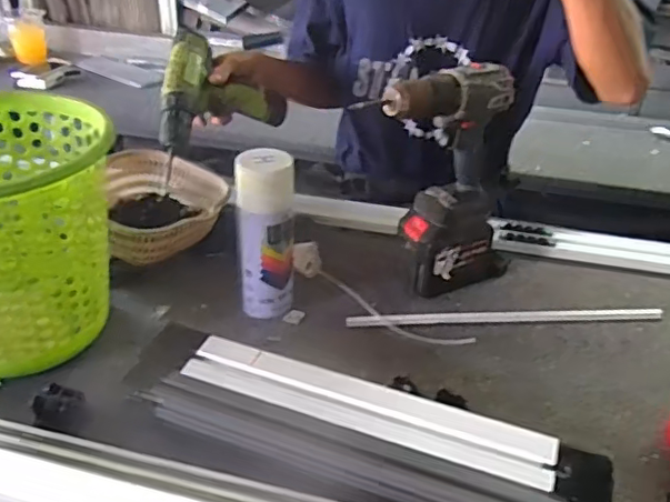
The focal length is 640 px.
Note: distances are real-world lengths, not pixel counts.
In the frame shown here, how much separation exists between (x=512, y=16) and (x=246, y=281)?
547 millimetres

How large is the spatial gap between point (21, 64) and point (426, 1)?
4.425 feet

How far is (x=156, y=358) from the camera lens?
0.648 m

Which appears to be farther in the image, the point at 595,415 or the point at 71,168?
the point at 595,415

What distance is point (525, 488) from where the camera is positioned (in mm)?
535

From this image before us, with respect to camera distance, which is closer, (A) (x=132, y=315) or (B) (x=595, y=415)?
(B) (x=595, y=415)

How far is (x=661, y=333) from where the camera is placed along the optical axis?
80.2cm

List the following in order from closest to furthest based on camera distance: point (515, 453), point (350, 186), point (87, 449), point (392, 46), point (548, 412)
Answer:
point (515, 453), point (87, 449), point (548, 412), point (392, 46), point (350, 186)

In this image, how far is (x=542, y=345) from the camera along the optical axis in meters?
0.758

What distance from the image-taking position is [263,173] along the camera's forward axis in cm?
70.3

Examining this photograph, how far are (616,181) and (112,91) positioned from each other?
1254 millimetres

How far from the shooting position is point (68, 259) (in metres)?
0.644

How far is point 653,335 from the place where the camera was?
794mm

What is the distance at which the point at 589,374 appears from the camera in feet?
2.416

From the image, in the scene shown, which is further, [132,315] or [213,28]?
[213,28]

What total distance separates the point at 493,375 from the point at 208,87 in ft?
1.754

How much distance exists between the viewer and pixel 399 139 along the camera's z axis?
3.231 feet

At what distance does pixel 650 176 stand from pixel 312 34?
2.783 ft

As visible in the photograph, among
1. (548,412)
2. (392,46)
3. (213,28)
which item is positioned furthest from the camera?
(213,28)

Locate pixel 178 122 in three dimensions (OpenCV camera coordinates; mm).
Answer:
(-207, -170, 844)

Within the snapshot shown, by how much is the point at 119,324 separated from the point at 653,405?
62.1 centimetres

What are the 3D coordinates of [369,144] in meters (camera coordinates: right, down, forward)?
(0.056, -0.172, 1.030)

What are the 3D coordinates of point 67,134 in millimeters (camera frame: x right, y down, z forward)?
(-310, -135, 740)
